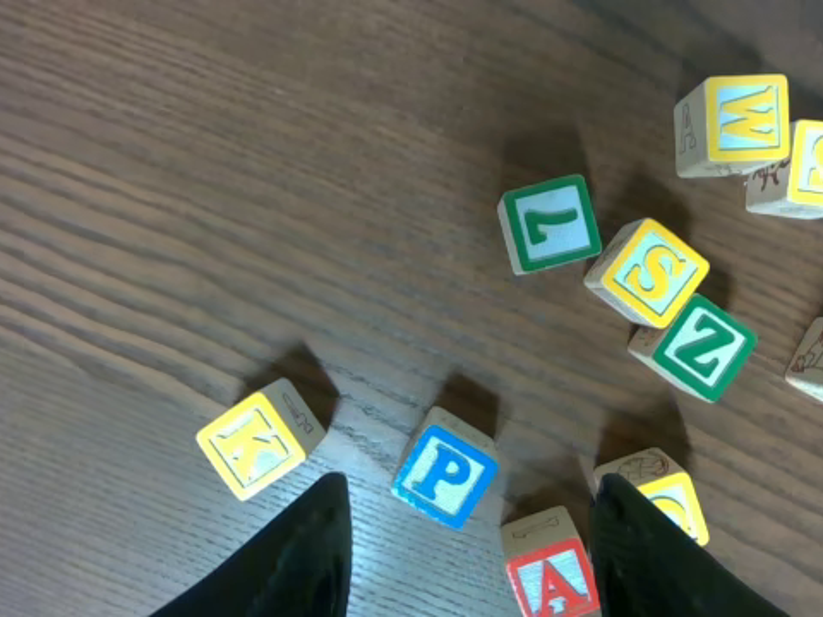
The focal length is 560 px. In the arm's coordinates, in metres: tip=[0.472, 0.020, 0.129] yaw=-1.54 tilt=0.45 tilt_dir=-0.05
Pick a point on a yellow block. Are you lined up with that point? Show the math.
Yellow block: at (247, 443)
Going straight down, the gripper lands at: (452, 386)
Gap right in the image ≈ -0.074 m
Gap up in the image ≈ -0.017 m
Image right, in the arm's axes = (cos(yaw), sin(yaw)) = (cos(-1.54), sin(-1.54)) = (0.031, -1.000)
Image up, in the arm's axes = (-sin(yaw), cos(yaw)) = (1.000, 0.031)
Move = gap right · image right + gap up · image up = -0.074 · (0.031, -1.000) + (-0.017) · (1.000, 0.031) = (-0.019, 0.073) m
New position = tip + move = (0.472, 0.020) + (-0.019, 0.073) = (0.453, 0.093) m
Distance to move = √((-0.019)² + 0.073²) = 0.075 m
Lined up (within 0.02 m)? 0.075 ≥ 0.02, so no
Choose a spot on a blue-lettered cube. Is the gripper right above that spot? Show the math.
Blue-lettered cube: at (450, 456)
Going straight down, the gripper lands at: (452, 386)
Gap right in the image ≈ -0.001 m
Gap up in the image ≈ -0.021 m
Image right, in the arm's axes = (cos(yaw), sin(yaw)) = (cos(-1.54), sin(-1.54)) = (0.031, -1.000)
Image up, in the arm's axes = (-sin(yaw), cos(yaw)) = (1.000, 0.031)
Move = gap right · image right + gap up · image up = -0.001 · (0.031, -1.000) + (-0.021) · (1.000, 0.031) = (-0.021, 0.000) m
New position = tip + move = (0.472, 0.020) + (-0.021, 0.000) = (0.451, 0.020) m
Distance to move = √((-0.021)² + 0.000²) = 0.021 m
Lined up (within 0.02 m)? 0.021 ≥ 0.02, so no
